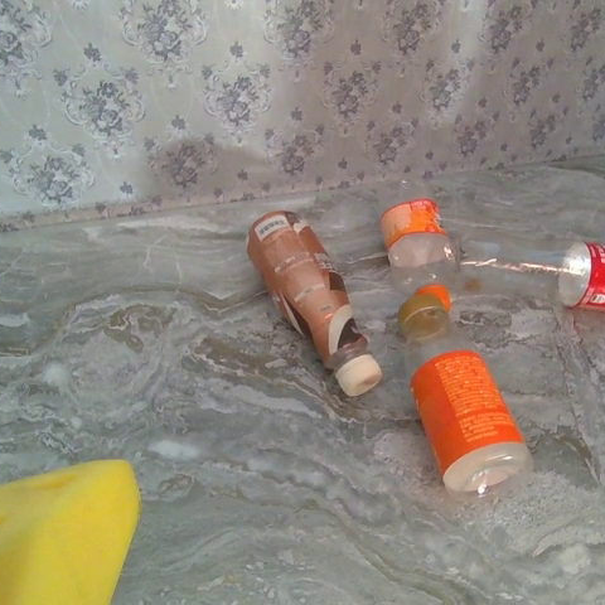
A stop to keep the brown bottle at (304, 282) from being shoved away by the gripper should go on which side of the brown bottle at (304, 282), right or left, in the camera's view?
(a) left
(b) right
Answer:
a
Assuming the lens faces north, is the brown bottle at (304, 282) west or east of the orange bottle at (480, 450)?
(a) east
(b) west
Answer:
b
Which of the brown bottle at (304, 282) or the orange bottle at (480, 450) sits with a smaller gap to the image's upper border?
(a) the orange bottle
(b) the brown bottle
Answer:
b
